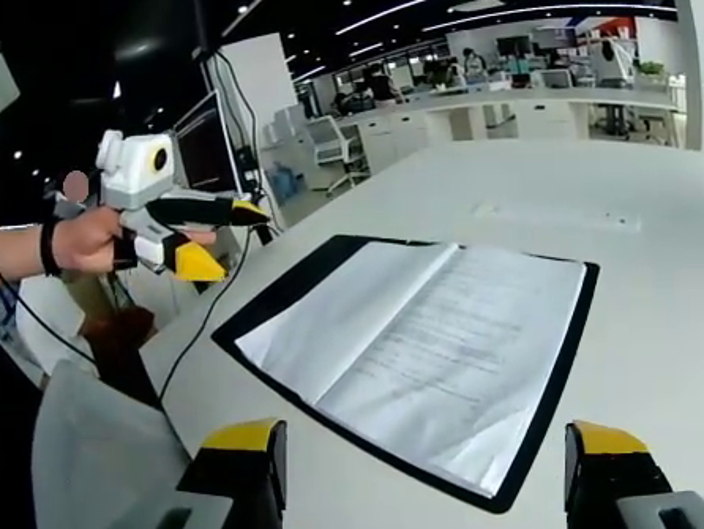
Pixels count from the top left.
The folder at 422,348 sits 0.32 metres from the camera.
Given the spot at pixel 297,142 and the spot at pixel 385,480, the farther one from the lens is the spot at pixel 297,142.
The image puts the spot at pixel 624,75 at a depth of 2.59 metres.
